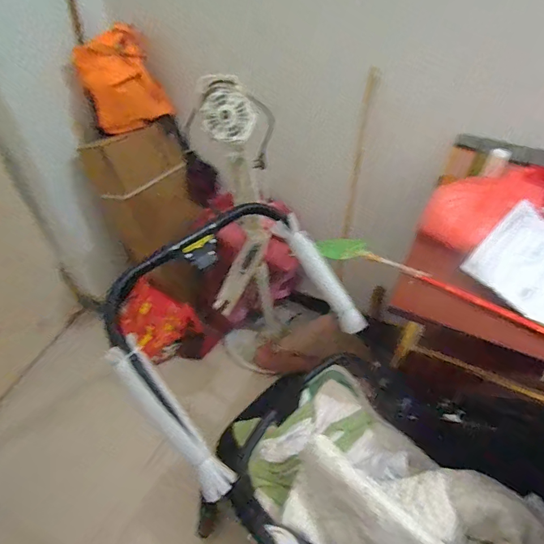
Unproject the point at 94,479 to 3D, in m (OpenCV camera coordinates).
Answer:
(-0.682, 0.801, 1.528)

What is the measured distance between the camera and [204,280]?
1448 mm

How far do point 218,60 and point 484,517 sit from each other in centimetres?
170.1

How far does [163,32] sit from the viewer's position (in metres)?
1.521

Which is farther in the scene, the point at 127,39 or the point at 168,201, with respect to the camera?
the point at 168,201

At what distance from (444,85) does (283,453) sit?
1.003 m

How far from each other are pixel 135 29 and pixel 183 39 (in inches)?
15.39

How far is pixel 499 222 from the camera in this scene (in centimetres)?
79.1

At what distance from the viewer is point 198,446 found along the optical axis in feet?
2.102

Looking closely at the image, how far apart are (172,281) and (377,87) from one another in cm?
95.4

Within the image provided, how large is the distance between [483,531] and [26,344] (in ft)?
4.807

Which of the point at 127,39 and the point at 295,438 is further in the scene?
the point at 127,39

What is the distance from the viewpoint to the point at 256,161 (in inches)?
39.68

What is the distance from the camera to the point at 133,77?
4.021ft

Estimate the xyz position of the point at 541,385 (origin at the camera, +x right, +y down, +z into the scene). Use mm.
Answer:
(514, 216, 712)

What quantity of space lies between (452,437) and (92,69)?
52.01 inches

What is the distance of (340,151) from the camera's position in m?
1.160

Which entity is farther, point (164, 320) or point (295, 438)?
point (164, 320)

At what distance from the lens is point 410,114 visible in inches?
41.96

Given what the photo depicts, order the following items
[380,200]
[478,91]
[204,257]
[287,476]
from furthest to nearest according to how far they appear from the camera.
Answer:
1. [380,200]
2. [478,91]
3. [287,476]
4. [204,257]

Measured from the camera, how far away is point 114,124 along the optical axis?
1.281m

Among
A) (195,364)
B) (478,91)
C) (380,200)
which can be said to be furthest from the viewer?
(195,364)

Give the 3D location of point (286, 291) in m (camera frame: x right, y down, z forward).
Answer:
(0.058, 0.078, 1.527)
